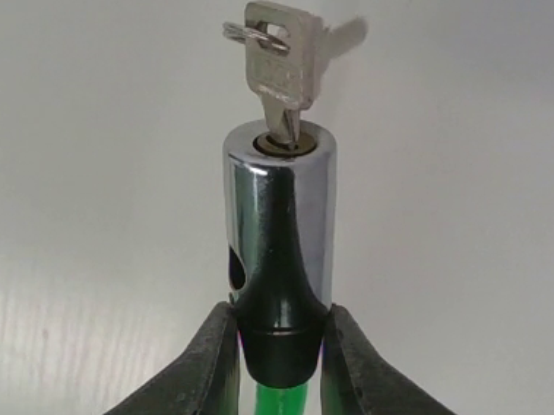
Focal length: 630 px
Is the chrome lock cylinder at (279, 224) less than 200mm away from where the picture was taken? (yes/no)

Yes.

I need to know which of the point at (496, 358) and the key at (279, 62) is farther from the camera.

The point at (496, 358).

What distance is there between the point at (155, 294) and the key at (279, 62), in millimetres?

Around 155mm.

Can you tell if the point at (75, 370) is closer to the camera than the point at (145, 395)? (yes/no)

No.

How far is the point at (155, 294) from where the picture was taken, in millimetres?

Around 252mm.

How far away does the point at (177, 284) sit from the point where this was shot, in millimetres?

Around 250mm.

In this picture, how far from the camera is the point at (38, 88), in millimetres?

Around 240mm.

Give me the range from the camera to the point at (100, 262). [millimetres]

Around 252mm.

